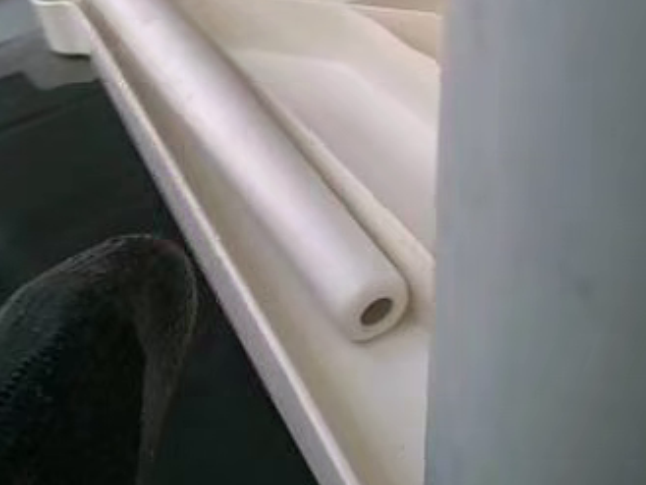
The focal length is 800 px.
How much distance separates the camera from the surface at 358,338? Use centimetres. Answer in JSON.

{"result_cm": 19.9}

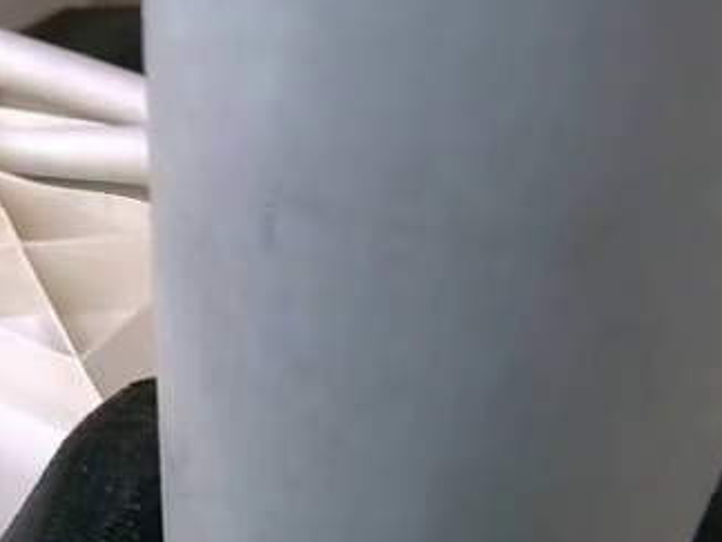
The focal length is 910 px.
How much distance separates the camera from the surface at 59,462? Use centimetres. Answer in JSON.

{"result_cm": 6.8}

